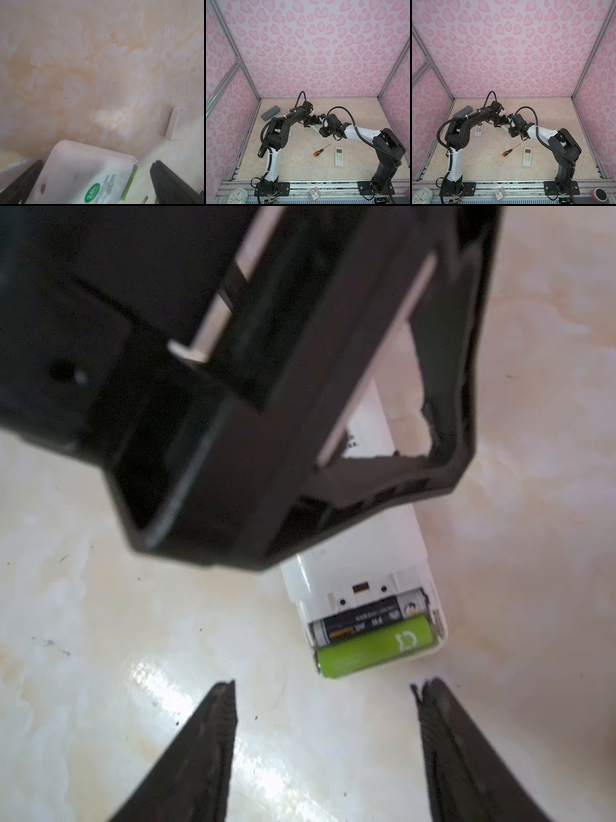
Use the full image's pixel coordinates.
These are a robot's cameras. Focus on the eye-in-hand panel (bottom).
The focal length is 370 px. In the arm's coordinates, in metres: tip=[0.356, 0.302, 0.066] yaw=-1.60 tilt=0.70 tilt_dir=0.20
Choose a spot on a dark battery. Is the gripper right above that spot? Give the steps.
Dark battery: at (362, 617)
Going straight down, the gripper lands at: (341, 665)
Gap right in the picture ≈ 0.009 m
Gap up in the picture ≈ 0.015 m
Picture right, in the arm's axes = (cos(yaw), sin(yaw)) = (cos(-1.60), sin(-1.60)) = (-0.029, -1.000)
Picture up, in the arm's axes = (-sin(yaw), cos(yaw)) = (1.000, -0.029)
Move = gap right × picture right + gap up × picture up = 0.009 × (-0.029, -1.000) + 0.015 × (1.000, -0.029) = (0.015, -0.009) m
Goal = tip + move = (0.356, 0.302) + (0.015, -0.009) = (0.371, 0.293) m
Length of the move = √(0.015² + (-0.009)²) = 0.017 m
Lined up (within 0.02 m)? 0.017 < 0.02, so yes
